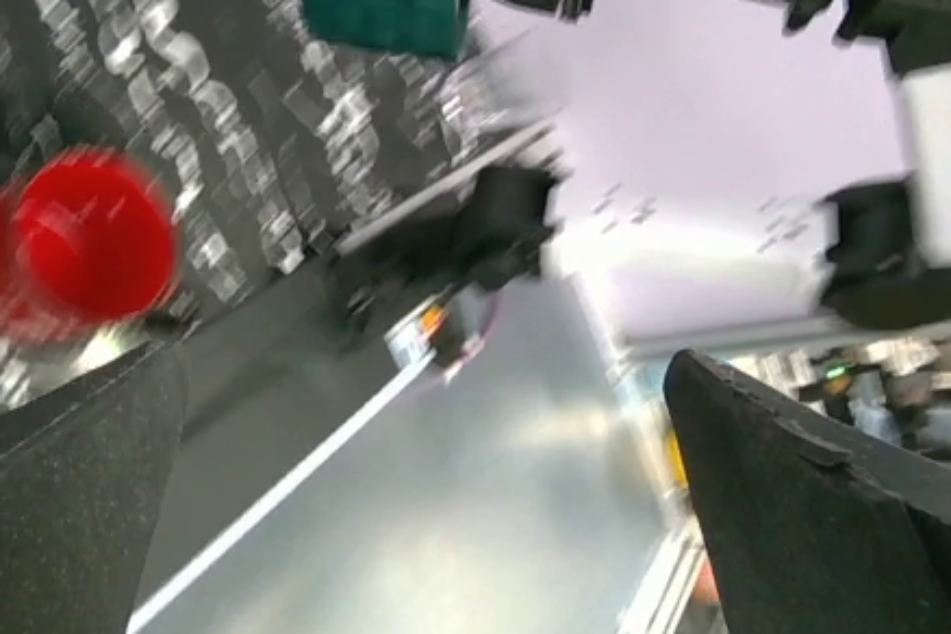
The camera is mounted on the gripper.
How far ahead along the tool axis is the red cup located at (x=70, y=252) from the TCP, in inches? 8.8 in
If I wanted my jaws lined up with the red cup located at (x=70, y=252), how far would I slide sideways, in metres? left by 0.209 m
